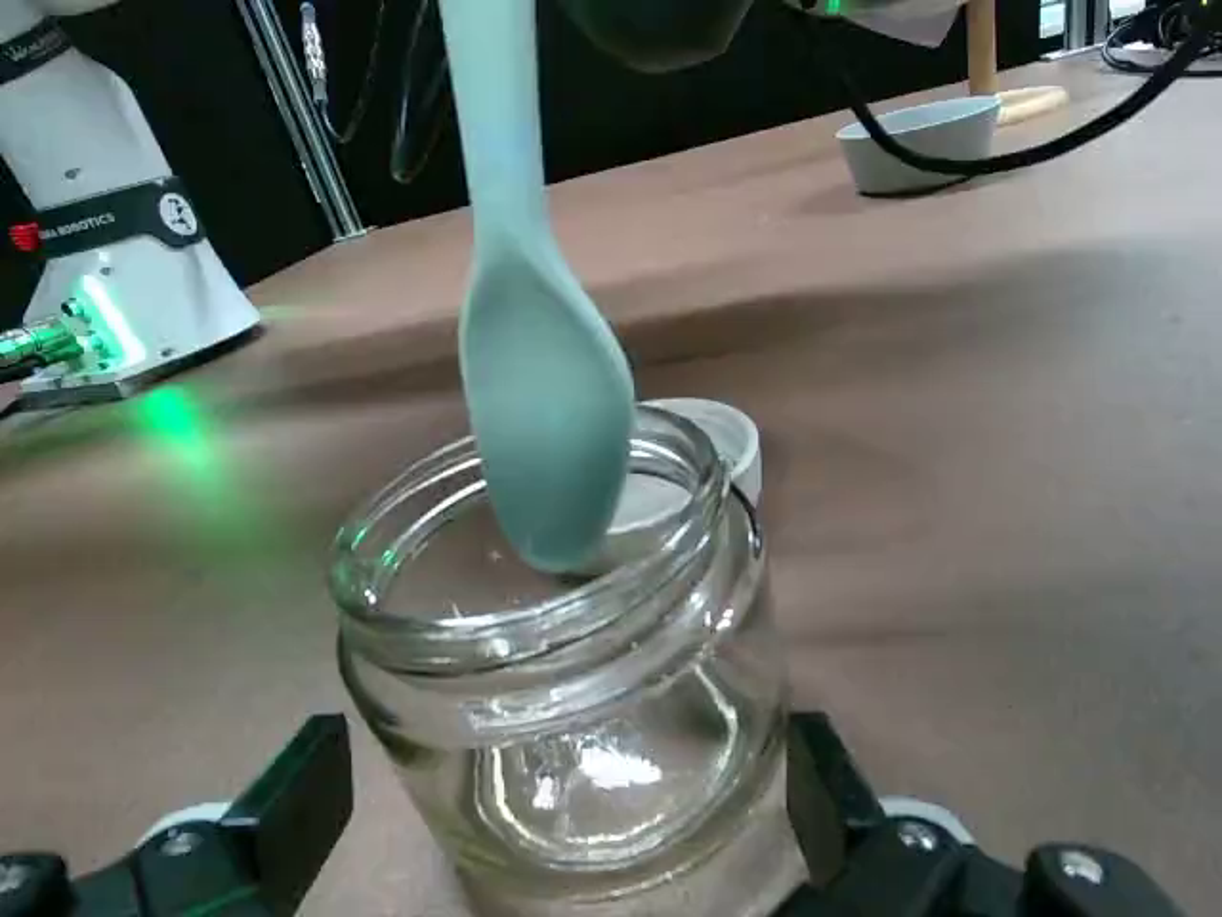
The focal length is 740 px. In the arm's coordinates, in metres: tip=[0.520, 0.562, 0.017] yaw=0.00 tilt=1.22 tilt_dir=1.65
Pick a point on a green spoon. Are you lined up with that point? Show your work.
Green spoon: pixel (545, 363)
Where the gripper would land if lowered vertically: (596, 781)
Gap right in the image ~ 0.013 m, after correcting for the viewing angle (in raw pixels, the point is left of the landing spot)
Gap up in the image ~ 0.020 m
Image right, in the arm's axes = (cos(yaw), sin(yaw)) = (cos(0.00), sin(0.00)) = (1.000, 0.000)
Image up, in the arm's axes = (-sin(yaw), cos(yaw)) = (0.000, 1.000)
Move = gap right * image right + gap up * image up = 0.013 * (1.000, 0.000) + 0.020 * (0.000, 1.000) = (0.013, 0.020) m
Goal = tip + move = (0.520, 0.562) + (0.013, 0.020) = (0.533, 0.582) m
Length of the move = sqrt(0.013**2 + 0.020**2) = 0.024 m
Lined up (within 0.02 m)? 0.024 >= 0.02, so no
